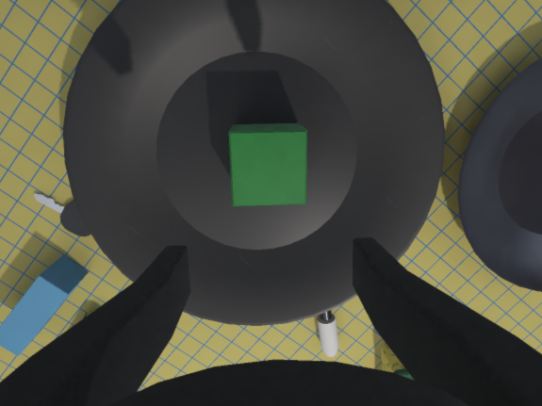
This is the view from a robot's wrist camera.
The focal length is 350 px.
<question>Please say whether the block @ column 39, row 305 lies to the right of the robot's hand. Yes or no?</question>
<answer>no</answer>
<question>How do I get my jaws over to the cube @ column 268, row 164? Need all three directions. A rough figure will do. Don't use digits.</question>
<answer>left by zero centimetres, up by three centimetres, forward by seven centimetres</answer>
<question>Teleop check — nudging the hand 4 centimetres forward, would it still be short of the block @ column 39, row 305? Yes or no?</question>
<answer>yes</answer>
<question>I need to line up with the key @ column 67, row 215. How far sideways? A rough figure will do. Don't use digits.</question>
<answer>left by fifteen centimetres</answer>
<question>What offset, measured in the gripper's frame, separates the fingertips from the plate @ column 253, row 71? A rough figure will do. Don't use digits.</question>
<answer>left by one centimetre, up by eight centimetres, forward by twelve centimetres</answer>
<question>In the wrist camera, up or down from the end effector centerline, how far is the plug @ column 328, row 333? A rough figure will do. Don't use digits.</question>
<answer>down by eleven centimetres</answer>
